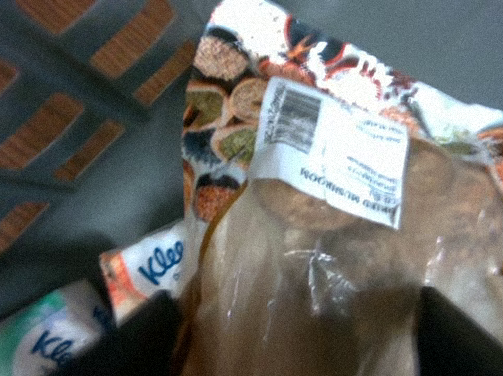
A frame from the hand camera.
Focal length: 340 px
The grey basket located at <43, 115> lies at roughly 9.1 cm from the camera.
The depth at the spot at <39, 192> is 11.4 cm.
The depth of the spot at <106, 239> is 14.0 cm.
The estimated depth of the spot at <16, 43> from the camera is 7.2 cm.
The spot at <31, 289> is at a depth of 13.8 cm.
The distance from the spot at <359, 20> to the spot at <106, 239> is 13.7 cm.
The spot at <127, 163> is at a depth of 13.5 cm.
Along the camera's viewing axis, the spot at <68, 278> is 14.0 cm out.
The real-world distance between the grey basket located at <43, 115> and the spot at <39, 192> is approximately 3.4 cm.
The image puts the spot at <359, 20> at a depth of 13.8 cm.
